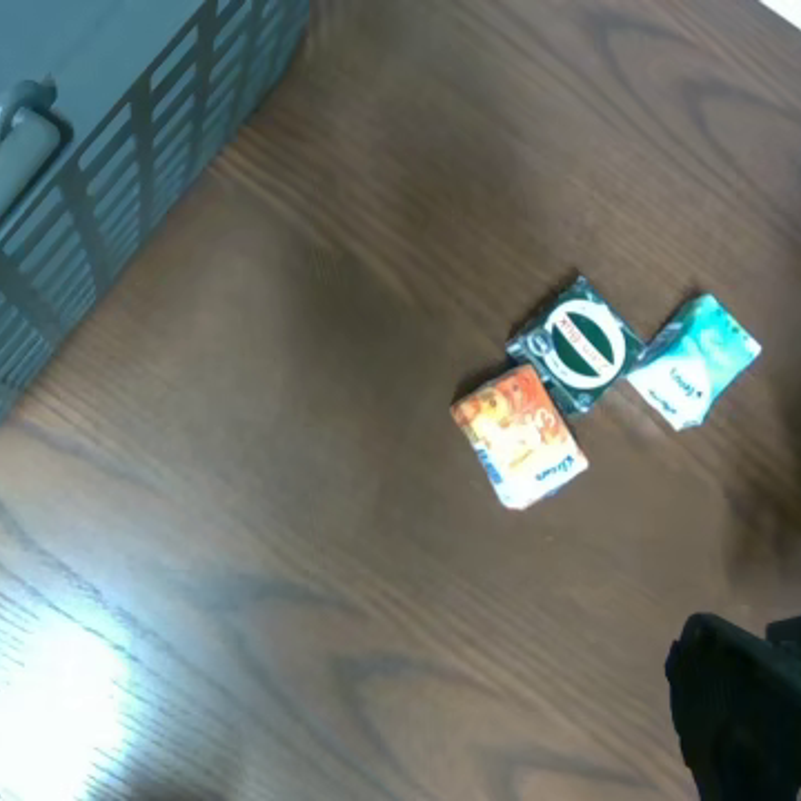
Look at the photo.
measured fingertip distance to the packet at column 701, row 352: 0.44 m.
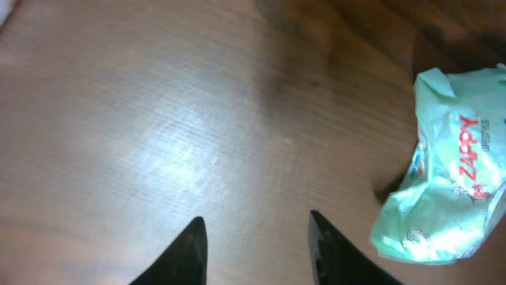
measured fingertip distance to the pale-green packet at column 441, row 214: 0.11 m.
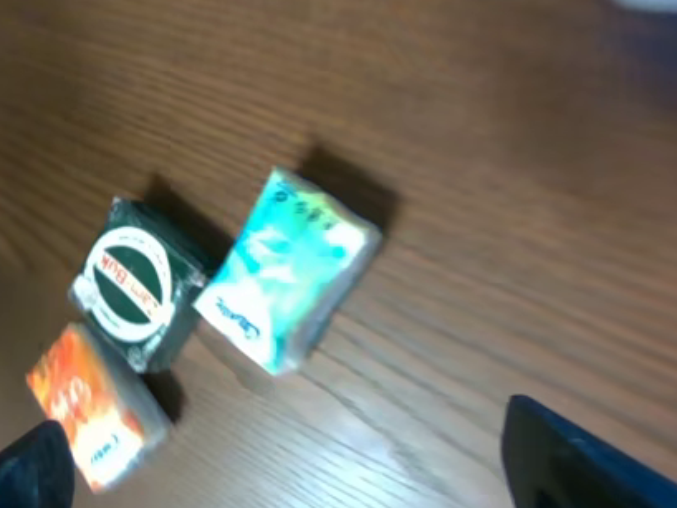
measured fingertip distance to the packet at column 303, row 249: 0.13 m.
